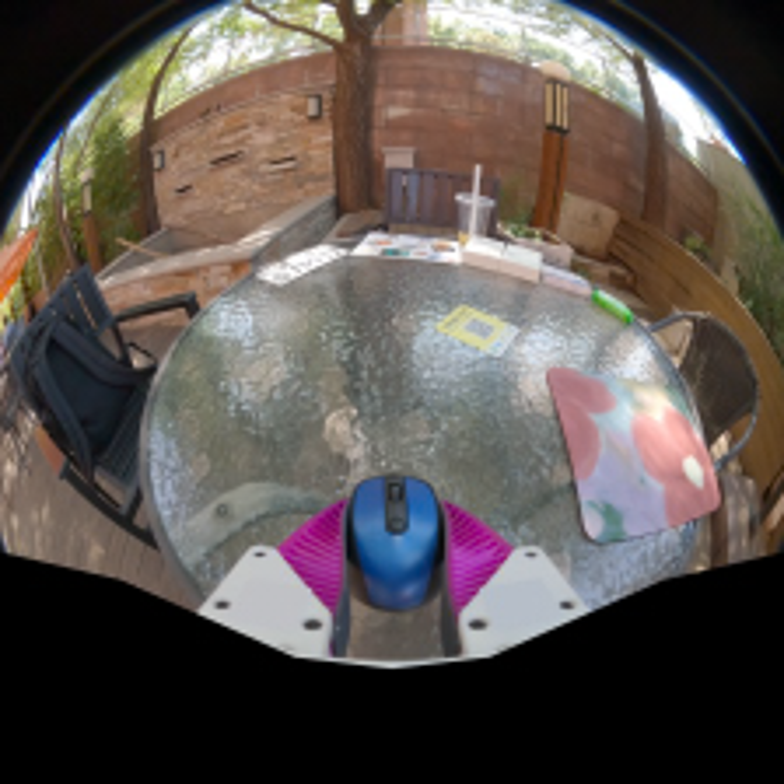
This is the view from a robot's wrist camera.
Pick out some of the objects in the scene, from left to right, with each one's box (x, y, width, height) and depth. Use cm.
black patio chair: [385, 168, 115, 70]; 108.9 cm
yellow sticky note pad: [438, 304, 80, 53]; 36.4 cm
clear cup with straw: [455, 164, 39, 81]; 54.5 cm
white box: [462, 238, 42, 35]; 50.2 cm
white box: [500, 245, 42, 39]; 48.7 cm
green marker: [592, 287, 42, 35]; 43.1 cm

